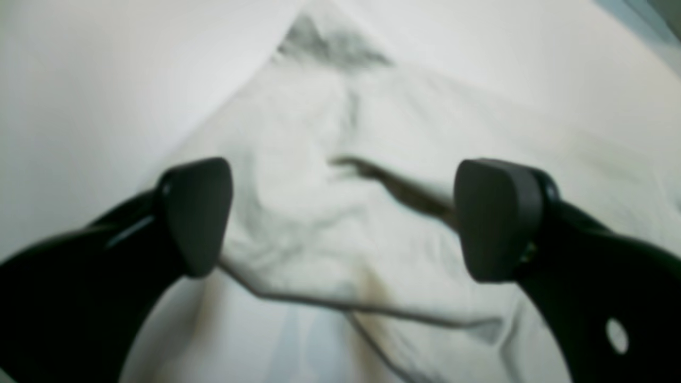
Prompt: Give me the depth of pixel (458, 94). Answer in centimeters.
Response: Around 27.1 centimeters

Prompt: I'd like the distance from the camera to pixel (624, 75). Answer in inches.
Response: Around 13.7 inches

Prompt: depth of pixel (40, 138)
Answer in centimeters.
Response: Around 17.7 centimeters

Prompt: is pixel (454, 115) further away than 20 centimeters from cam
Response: Yes

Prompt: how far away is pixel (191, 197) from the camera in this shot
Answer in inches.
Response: Around 2.9 inches

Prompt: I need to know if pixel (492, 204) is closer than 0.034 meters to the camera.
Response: No

